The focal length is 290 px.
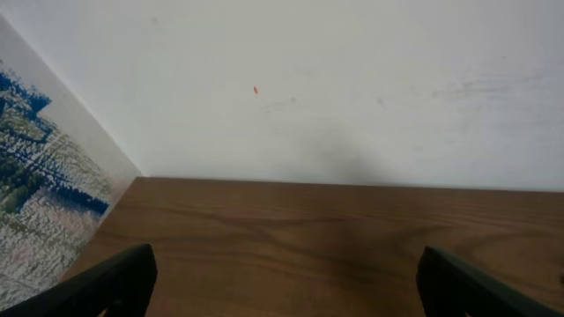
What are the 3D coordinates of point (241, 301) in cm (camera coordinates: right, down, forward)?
(-5.6, 18.8, 37.6)

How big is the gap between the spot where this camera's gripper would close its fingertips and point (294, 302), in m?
0.305

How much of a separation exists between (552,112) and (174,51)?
500 mm

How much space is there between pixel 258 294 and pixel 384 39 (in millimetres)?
358

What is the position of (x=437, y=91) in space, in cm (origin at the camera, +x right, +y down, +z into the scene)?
(19.5, -8.7, 36.2)

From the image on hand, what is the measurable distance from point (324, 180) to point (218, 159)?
20.5 cm

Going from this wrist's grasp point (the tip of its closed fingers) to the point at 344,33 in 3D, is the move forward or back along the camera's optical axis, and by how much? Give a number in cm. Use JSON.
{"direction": "forward", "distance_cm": 24.6}

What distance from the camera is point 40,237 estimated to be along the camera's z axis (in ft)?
1.528

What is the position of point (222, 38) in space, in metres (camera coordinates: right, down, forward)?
(-0.082, -0.161, 0.379)

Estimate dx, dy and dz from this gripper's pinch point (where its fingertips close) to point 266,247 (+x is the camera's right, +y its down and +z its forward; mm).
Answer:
(-26, 98, 330)

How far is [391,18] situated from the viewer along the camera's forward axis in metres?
0.319

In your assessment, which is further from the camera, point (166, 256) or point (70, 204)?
point (70, 204)

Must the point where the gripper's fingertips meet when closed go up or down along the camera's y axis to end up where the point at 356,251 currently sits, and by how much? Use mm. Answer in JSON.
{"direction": "down", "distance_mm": 92}

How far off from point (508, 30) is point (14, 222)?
0.709 meters

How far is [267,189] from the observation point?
1.658 ft

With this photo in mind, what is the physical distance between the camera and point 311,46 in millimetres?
360

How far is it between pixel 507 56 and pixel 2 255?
2.387 ft

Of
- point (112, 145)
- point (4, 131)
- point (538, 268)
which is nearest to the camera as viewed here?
point (538, 268)

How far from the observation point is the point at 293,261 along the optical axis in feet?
1.312

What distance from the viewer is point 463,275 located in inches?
2.83

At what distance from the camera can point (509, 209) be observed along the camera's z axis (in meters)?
0.383

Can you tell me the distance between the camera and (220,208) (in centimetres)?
49.9

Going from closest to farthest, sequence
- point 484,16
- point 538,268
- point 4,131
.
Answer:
point 484,16
point 538,268
point 4,131

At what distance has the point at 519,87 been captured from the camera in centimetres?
33.7

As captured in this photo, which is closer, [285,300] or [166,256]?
[285,300]

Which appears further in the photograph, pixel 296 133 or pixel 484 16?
pixel 296 133

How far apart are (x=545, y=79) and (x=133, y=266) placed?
1.437 ft
